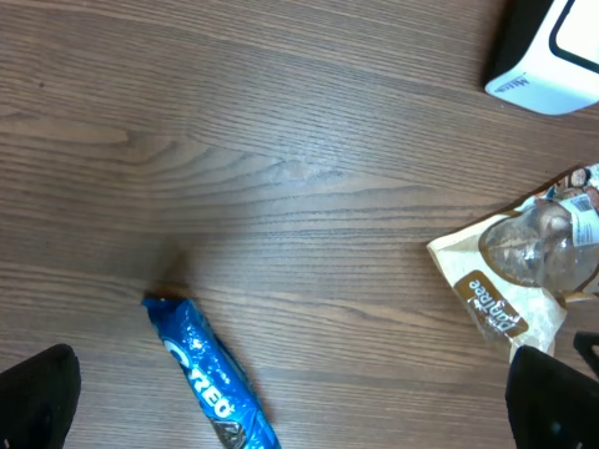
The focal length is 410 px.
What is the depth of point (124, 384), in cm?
36.0
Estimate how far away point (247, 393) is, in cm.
34.7
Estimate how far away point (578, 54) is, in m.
0.323
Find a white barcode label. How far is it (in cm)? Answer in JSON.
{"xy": [589, 232], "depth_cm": 41.6}
